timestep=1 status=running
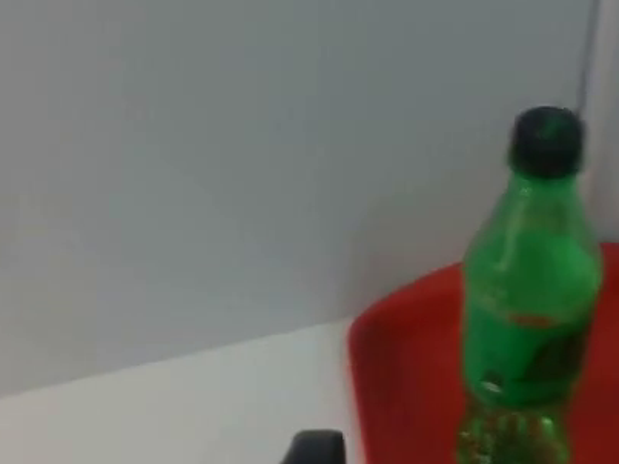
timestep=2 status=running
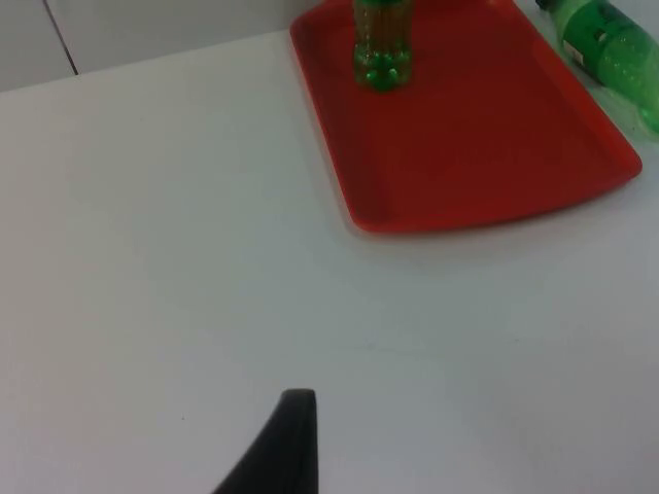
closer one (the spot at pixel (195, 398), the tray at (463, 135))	spot at pixel (195, 398)
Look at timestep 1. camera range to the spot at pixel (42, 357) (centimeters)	58.9
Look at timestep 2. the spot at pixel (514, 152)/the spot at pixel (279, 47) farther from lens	spot at pixel (279, 47)
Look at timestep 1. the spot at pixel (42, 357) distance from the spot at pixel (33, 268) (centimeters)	7.6
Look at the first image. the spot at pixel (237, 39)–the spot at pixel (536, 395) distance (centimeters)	22.3
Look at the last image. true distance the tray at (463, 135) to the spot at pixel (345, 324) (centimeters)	23.9
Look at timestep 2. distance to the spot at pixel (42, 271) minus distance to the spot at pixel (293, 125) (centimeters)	-10.4
